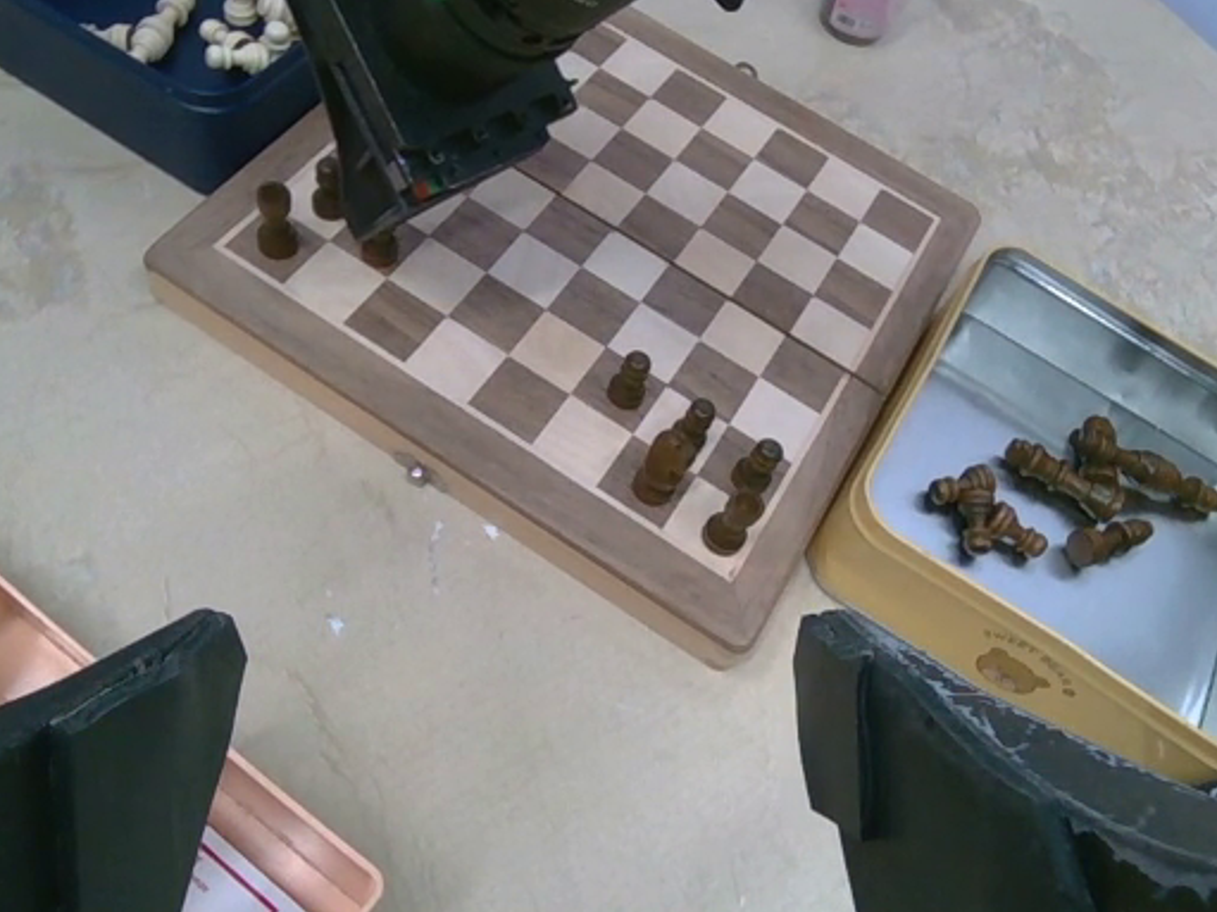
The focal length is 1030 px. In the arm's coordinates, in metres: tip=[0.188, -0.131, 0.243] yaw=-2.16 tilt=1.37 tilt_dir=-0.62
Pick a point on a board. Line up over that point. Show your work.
Board: at (713, 236)
Where the gripper would land: (428, 883)
Gap right in the image ≈ 0.107 m
Gap up in the image ≈ 0.281 m
Image right, in the arm's axes = (cos(yaw), sin(yaw)) = (cos(-2.16), sin(-2.16)) = (-0.556, -0.831)
Image up, in the arm's axes = (-sin(yaw), cos(yaw)) = (0.831, -0.556)
Move = gap right × image right + gap up × image up = 0.107 × (-0.556, -0.831) + 0.281 × (0.831, -0.556) = (0.174, -0.245) m
Target = tip + move = (0.188, -0.131) + (0.174, -0.245) = (0.362, -0.376) m
Distance to move = √(0.174² + (-0.245)²) = 0.301 m
Lined up already (within 0.02 m)? 0.301 ≥ 0.02, so no
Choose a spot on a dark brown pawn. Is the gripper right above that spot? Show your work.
Dark brown pawn: at (270, 198)
Where the gripper would land: (428, 883)
Gap right in the image ≈ -0.085 m
Gap up in the image ≈ 0.238 m
Image right, in the arm's axes = (cos(yaw), sin(yaw)) = (cos(-2.16), sin(-2.16)) = (-0.556, -0.831)
Image up, in the arm's axes = (-sin(yaw), cos(yaw)) = (0.831, -0.556)
Move = gap right × image right + gap up × image up = -0.085 × (-0.556, -0.831) + 0.238 × (0.831, -0.556) = (0.245, -0.062) m
Target = tip + move = (0.188, -0.131) + (0.245, -0.062) = (0.433, -0.193) m
Distance to move = √(0.245² + (-0.062)²) = 0.253 m
Lined up (within 0.02 m)? 0.253 ≥ 0.02, so no
